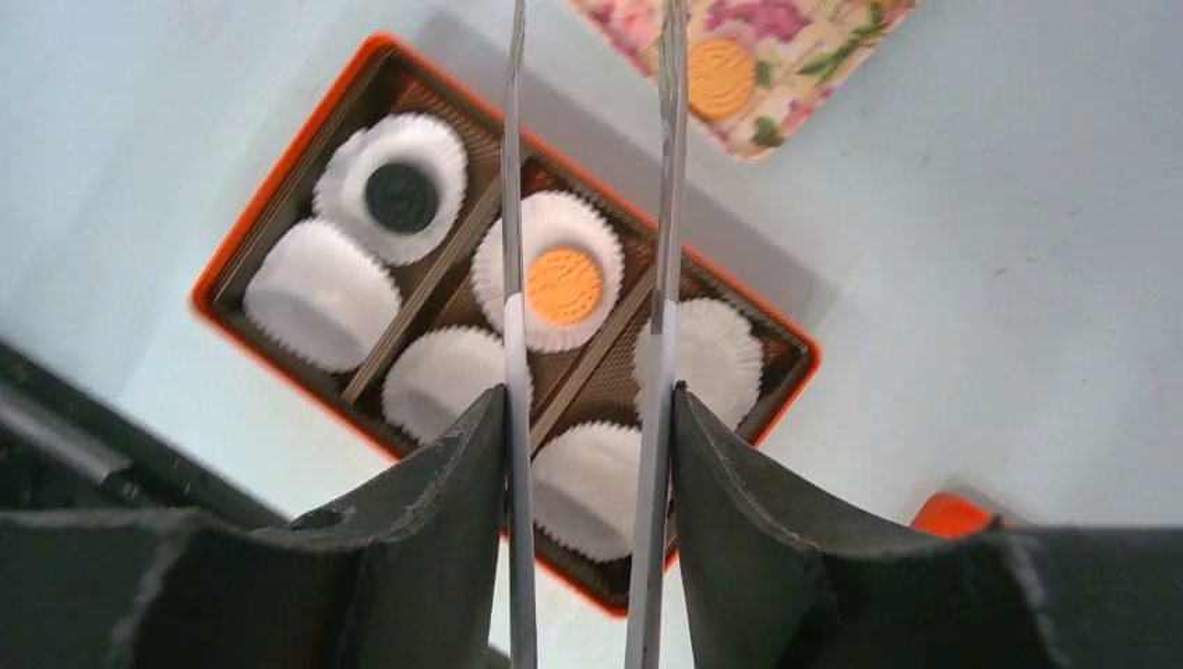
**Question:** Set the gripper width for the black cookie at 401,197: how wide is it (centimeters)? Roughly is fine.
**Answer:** About 5 centimeters.

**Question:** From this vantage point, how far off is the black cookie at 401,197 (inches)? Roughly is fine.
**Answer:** About 15 inches.

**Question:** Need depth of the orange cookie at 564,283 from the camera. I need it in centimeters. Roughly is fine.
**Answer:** About 38 centimeters.

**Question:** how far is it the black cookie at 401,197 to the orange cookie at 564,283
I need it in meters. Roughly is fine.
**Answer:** About 0.12 meters.

